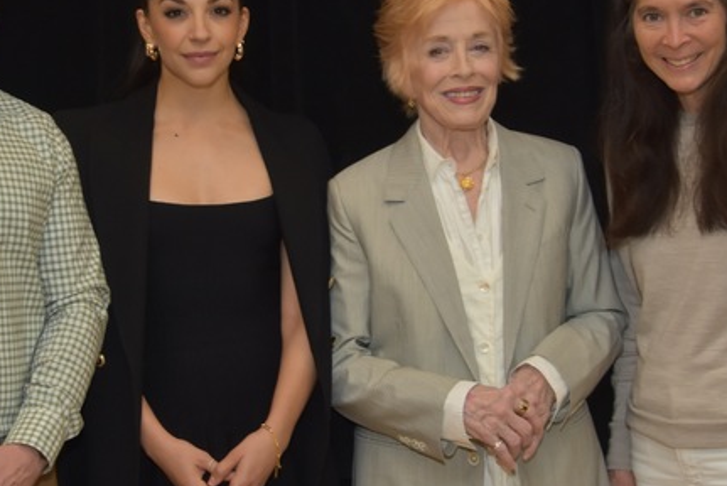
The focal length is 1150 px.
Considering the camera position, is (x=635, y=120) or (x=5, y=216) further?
(x=635, y=120)

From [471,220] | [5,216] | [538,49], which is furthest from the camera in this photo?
[538,49]

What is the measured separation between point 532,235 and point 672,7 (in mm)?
532

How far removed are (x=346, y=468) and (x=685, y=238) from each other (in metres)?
1.17

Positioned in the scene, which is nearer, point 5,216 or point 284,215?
point 5,216

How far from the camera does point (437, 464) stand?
7.82ft

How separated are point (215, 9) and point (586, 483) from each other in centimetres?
128

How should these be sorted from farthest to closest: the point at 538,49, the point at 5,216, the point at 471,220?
the point at 538,49, the point at 471,220, the point at 5,216

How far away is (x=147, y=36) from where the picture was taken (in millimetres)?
2565

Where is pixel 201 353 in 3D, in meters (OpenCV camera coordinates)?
(-0.34, 0.23, 2.41)

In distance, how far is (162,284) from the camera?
7.83 ft

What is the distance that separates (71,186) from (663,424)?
4.13 ft

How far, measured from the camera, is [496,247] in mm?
2403

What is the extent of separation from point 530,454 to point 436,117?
72cm

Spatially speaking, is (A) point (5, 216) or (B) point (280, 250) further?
(B) point (280, 250)

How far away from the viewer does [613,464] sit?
255 centimetres

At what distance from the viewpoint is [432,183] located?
8.04 feet

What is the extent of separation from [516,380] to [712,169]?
56cm

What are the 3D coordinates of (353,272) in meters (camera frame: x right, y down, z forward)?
(-0.02, 0.06, 2.44)

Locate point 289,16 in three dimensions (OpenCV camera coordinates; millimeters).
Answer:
(-211, -644, 3254)

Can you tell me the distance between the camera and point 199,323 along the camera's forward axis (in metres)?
2.41

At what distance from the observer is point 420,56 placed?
96.6 inches

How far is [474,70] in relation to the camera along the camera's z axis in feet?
7.91
